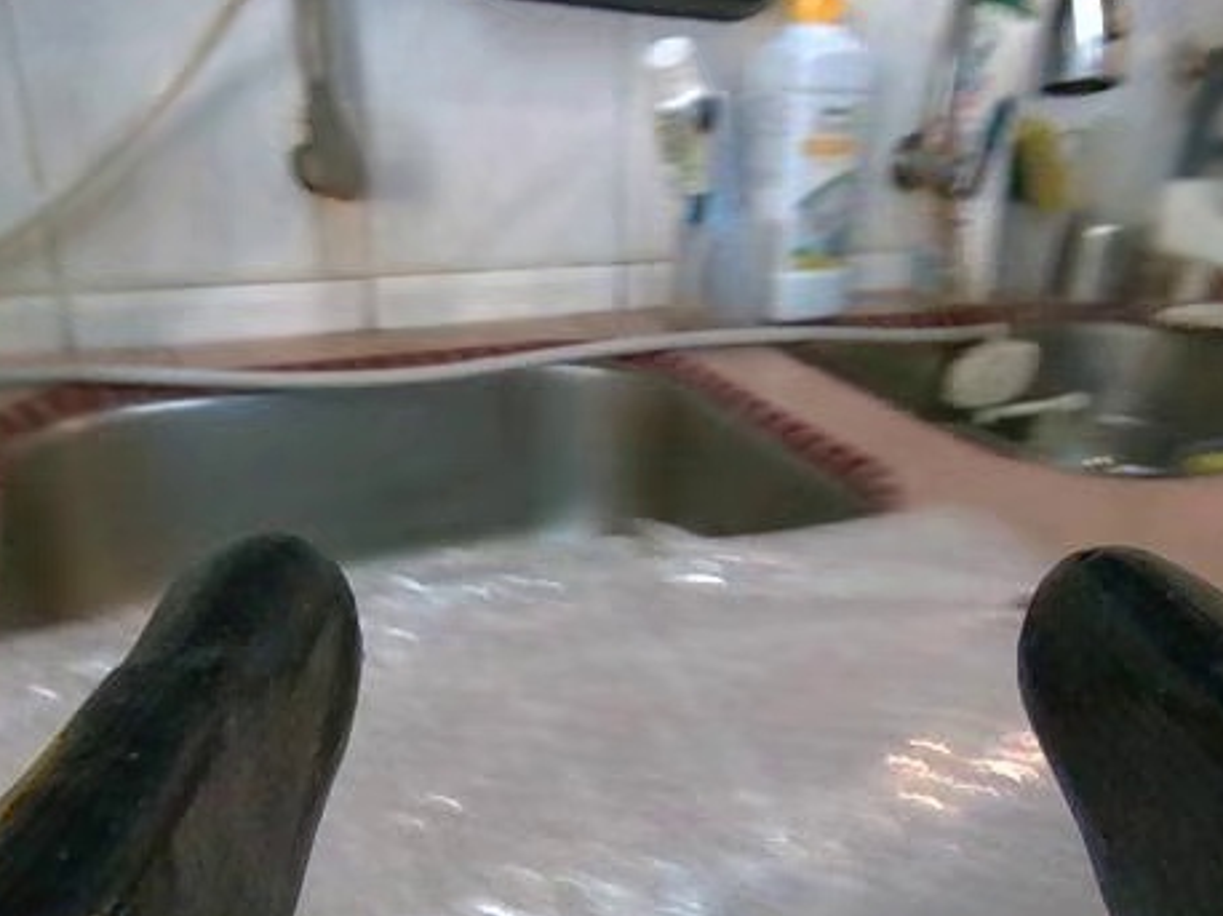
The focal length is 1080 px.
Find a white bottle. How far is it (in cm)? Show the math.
Pixel: (810, 81)
Edge pixels: (748, 150), (863, 154)
Span in the image = sqrt((863 - 748)**2 + (154 - 150)**2) = 115 px
Physical span ~ 8.2 cm
Depth = focal length * physical span / span in the image = 1080 * 8.2 / 115 = 77.0 cm
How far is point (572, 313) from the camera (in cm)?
80.3
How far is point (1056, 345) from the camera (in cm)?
89.3
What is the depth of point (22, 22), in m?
0.593
